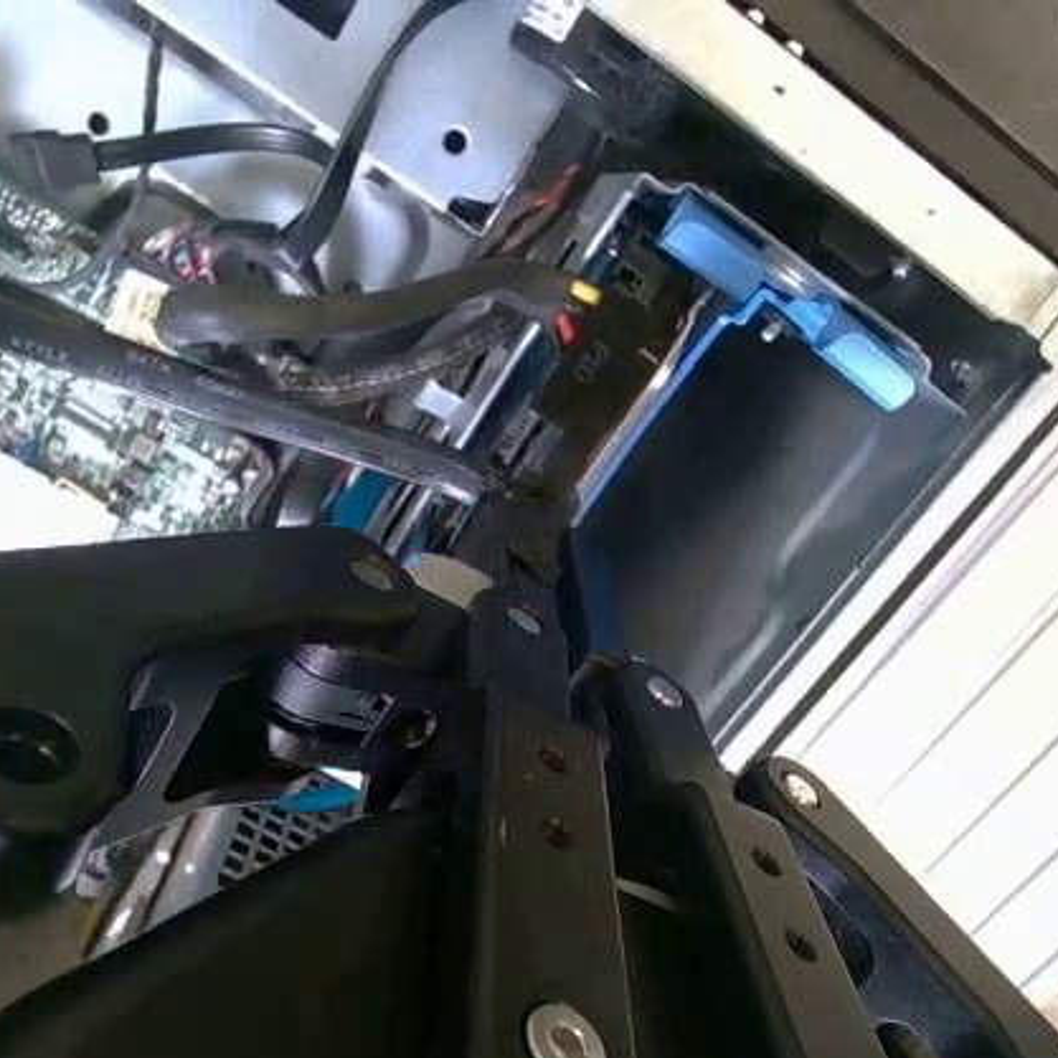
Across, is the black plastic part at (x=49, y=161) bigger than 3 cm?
no

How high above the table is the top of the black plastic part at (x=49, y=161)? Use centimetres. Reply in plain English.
Measured up from the table, the highest point of the black plastic part at (x=49, y=161) is at 4.5 cm.

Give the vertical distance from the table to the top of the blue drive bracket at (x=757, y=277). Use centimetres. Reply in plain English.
The top of the blue drive bracket at (x=757, y=277) is 15.7 cm above the table.

